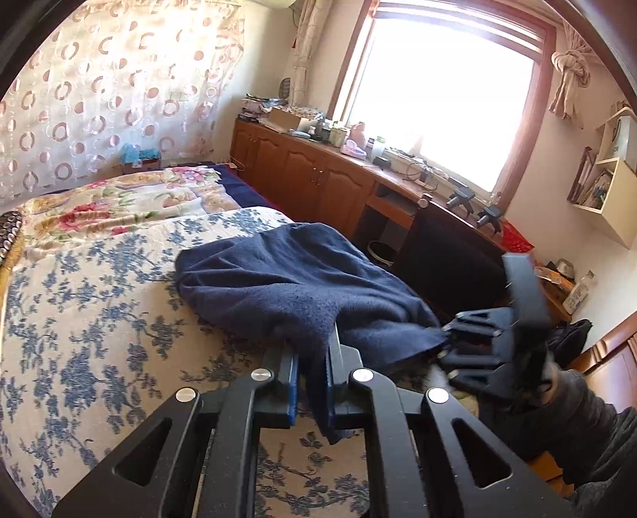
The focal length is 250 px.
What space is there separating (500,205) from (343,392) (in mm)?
1535

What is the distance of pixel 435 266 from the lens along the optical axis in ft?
2.537

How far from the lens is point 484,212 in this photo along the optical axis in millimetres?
1055

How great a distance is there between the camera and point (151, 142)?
4.640 ft

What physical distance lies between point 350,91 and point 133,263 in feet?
6.479

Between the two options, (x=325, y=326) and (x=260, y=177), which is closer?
(x=325, y=326)

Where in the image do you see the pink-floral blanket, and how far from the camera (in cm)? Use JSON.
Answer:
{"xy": [119, 199], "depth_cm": 82.1}

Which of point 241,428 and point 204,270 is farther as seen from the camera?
point 204,270

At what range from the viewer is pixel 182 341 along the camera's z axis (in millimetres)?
218

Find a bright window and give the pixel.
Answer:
(446,99)

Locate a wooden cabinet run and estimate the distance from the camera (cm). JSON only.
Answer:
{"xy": [302, 171], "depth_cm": 153.0}

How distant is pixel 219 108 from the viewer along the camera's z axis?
5.383 ft

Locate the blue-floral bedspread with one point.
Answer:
[79,338]

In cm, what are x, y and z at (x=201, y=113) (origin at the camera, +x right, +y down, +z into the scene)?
(-90.3, -124.6, 155.5)

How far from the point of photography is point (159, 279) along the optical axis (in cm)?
26.8

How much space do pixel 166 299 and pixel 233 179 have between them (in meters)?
1.165

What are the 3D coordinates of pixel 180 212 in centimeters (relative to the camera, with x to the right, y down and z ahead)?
(-52.8, -22.2, 86.8)

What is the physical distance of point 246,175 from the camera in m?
1.945

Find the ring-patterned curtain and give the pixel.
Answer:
[99,91]

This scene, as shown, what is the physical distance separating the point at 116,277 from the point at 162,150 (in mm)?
1839

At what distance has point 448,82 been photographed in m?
1.098

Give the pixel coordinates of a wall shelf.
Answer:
(614,187)

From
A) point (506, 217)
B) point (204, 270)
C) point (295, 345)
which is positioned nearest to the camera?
point (295, 345)
